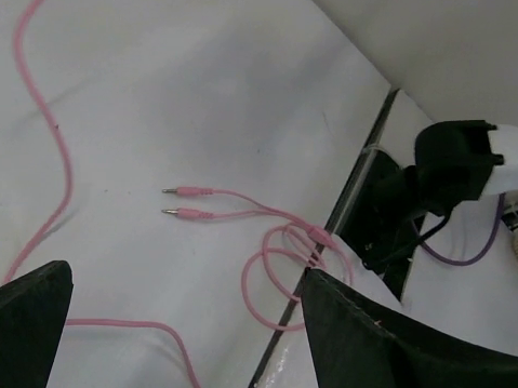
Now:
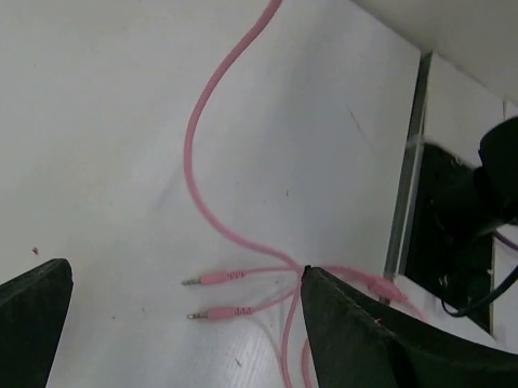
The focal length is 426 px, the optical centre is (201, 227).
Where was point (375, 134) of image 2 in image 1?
[339, 133]
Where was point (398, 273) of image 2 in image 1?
[335, 233]
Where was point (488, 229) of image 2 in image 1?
[410, 217]
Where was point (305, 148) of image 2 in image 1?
[280, 125]
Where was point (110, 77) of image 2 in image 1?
[139, 28]
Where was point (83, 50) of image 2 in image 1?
[122, 4]
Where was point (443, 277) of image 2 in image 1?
[369, 244]
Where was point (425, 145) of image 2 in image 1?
[378, 151]
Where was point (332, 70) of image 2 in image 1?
[315, 77]
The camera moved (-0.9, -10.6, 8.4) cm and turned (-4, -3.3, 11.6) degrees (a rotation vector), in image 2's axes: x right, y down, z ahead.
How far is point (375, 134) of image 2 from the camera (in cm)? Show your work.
In image 1: (339, 133)
Lens distortion: small
Without the rotation = (339, 133) rotated by (4, 3.3, -11.6) degrees = (344, 70)
Parallax in y = 70 - 134 = -64 px
Pixels from centre = 70 - 227 = -157 px
Depth = (focal length * move down - pixels from centre * move ahead) / parallax = (426 * (-10.6) - (-157) * 8.4) / (-64) = (-4515.6 - (-1318.8)) / (-64) = -3196.8 / (-64) = 50.0 cm
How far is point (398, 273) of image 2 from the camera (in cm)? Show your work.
In image 1: (335, 233)
Lens distortion: small
Without the rotation = (335, 233) rotated by (4, 3.3, -11.6) degrees = (358, 173)
Parallax in y = 173 - 273 = -100 px
Pixels from centre = 173 - 227 = -54 px
Depth = (focal length * move down - pixels from centre * move ahead) / parallax = (426 * (-10.6) - (-54) * 8.4) / (-100) = (-4515.6 - (-453.6)) / (-100) = -4062 / (-100) = 40.6 cm
